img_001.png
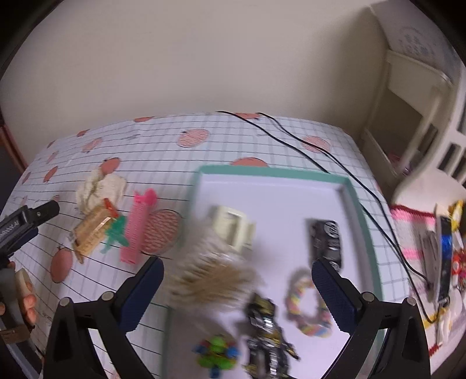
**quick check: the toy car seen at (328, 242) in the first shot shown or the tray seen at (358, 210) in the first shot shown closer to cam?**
the toy car

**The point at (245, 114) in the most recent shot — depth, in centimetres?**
approx. 40.8 cm

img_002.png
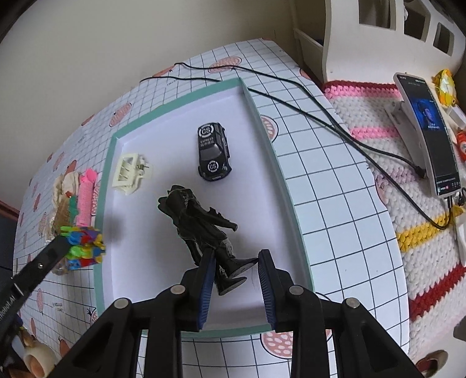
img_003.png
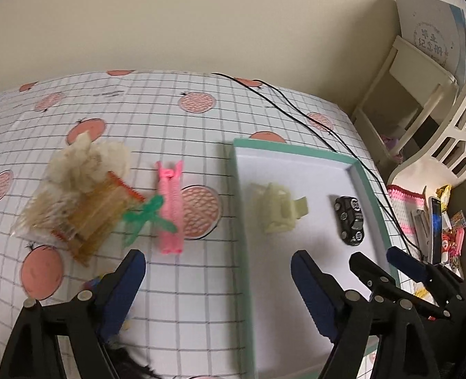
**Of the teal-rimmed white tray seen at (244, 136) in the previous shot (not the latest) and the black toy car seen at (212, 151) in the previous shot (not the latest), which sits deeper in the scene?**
the teal-rimmed white tray

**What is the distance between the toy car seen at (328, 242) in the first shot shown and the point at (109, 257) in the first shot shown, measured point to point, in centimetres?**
approx. 27.6 cm

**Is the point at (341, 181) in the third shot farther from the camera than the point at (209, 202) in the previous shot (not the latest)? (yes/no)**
yes

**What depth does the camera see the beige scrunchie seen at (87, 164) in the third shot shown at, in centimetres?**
approx. 20.3 cm

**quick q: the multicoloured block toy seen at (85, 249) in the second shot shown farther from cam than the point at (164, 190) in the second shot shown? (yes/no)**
no

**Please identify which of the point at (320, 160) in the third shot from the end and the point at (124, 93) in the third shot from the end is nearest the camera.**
the point at (320, 160) in the third shot from the end

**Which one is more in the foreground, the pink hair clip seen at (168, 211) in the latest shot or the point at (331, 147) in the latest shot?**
the pink hair clip seen at (168, 211) in the latest shot

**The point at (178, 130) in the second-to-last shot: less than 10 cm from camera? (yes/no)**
no

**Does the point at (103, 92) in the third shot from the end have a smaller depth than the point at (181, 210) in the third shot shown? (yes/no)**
no

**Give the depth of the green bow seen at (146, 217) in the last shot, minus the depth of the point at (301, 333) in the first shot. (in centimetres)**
4.6 cm

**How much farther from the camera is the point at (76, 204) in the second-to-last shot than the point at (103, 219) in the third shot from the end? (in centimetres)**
4.2 cm

